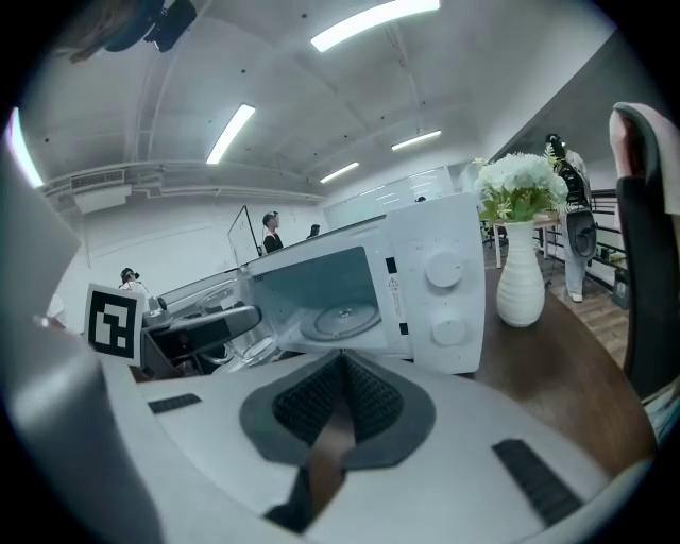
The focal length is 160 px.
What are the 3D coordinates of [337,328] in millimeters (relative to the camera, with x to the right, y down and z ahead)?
(-16, 132, 359)

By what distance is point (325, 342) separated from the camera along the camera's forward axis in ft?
1.066

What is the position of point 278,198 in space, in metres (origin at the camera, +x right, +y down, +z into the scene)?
(-2.004, -2.273, 4.465)

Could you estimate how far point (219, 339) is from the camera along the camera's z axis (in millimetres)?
123

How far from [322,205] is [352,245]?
20.504 ft

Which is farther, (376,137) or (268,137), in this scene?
(376,137)

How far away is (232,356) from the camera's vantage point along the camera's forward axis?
29.0cm

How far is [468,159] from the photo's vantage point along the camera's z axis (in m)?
3.192

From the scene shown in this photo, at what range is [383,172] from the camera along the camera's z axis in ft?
14.554

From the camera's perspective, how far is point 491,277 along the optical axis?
40.1 centimetres

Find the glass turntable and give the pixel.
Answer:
[342, 318]

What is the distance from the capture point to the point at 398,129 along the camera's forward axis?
3.403 m

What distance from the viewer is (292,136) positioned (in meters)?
3.027

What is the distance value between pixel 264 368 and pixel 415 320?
17.9cm

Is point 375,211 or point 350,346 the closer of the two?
point 350,346

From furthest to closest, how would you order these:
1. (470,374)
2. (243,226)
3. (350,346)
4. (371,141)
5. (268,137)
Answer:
(371,141) > (268,137) > (243,226) > (350,346) > (470,374)

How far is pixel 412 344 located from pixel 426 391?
167 mm

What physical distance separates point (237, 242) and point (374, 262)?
2570 millimetres
